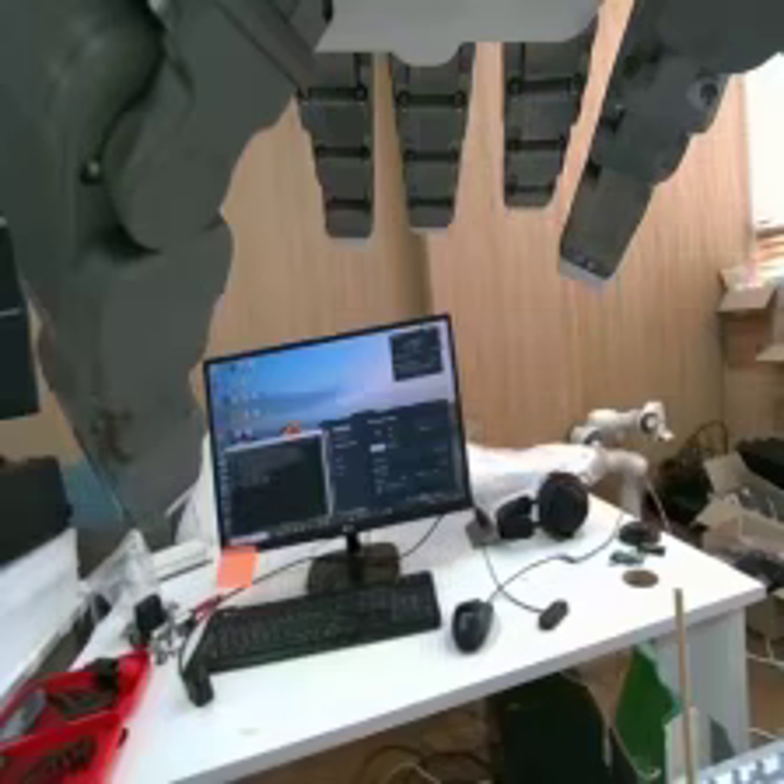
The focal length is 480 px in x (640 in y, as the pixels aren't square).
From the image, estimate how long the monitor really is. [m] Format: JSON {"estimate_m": 0.529}
